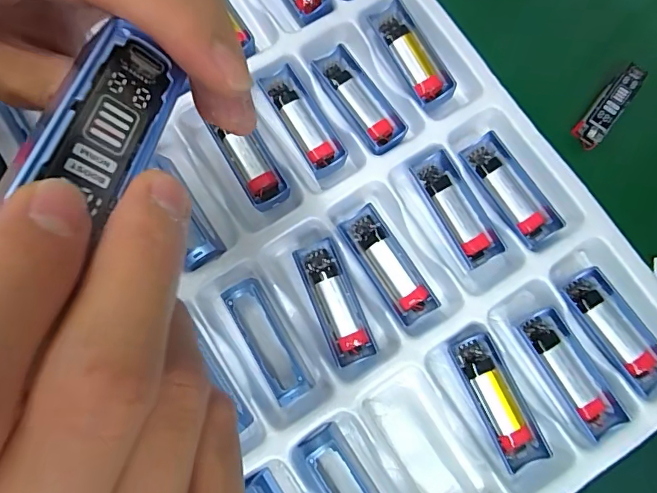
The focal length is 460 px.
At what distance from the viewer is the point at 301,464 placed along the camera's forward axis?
27.5cm

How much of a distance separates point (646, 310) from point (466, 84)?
19.4 cm

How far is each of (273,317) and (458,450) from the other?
0.144 m

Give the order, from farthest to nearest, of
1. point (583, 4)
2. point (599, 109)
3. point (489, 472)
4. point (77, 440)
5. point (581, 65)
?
point (581, 65), point (583, 4), point (599, 109), point (489, 472), point (77, 440)

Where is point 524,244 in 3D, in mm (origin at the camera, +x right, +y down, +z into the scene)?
(127, -1, 298)

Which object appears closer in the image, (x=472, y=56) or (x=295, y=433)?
(x=295, y=433)

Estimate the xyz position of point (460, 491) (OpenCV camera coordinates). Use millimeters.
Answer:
(81, 151, 282)

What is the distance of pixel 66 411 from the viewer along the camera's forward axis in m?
0.070

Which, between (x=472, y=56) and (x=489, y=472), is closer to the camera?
(x=489, y=472)

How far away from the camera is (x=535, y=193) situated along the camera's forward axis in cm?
30.4

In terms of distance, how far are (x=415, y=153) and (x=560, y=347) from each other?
0.509 ft

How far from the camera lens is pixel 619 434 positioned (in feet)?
0.892

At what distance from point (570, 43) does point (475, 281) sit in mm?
814

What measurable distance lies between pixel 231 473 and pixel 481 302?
0.705 feet

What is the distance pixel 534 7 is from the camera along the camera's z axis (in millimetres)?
885

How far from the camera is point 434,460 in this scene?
0.936ft

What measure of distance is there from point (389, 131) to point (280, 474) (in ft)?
0.775

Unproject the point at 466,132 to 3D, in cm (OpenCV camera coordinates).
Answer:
(10.1, -8.3, 33.4)

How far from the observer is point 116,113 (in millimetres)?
111

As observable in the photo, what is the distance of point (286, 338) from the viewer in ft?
0.991

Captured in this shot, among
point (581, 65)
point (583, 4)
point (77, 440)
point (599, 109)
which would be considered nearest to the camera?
point (77, 440)

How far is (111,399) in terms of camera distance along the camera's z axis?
73 millimetres

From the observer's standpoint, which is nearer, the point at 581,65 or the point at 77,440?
the point at 77,440
